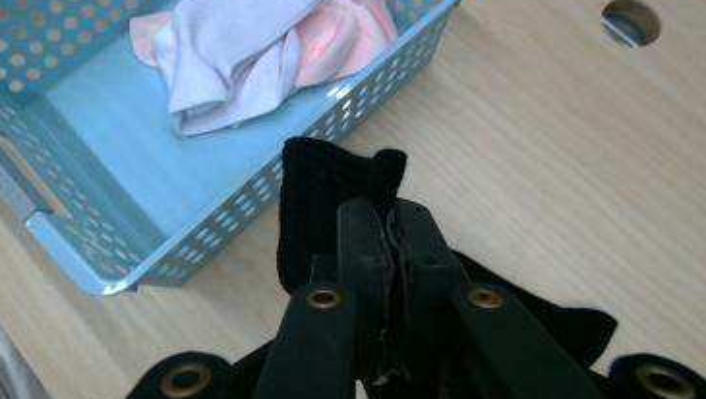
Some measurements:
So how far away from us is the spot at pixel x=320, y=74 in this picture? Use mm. 319 millimeters, roughly.
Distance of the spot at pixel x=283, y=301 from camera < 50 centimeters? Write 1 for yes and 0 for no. 1
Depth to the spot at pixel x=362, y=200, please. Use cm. The camera is 11.6 centimeters from the spot at pixel x=362, y=200.
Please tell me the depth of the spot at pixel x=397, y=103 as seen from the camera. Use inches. The spot at pixel x=397, y=103 sits about 13.1 inches away.
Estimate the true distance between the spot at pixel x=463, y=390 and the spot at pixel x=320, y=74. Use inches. Roughly 11.1 inches in a straight line.
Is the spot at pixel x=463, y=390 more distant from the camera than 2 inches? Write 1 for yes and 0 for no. 1
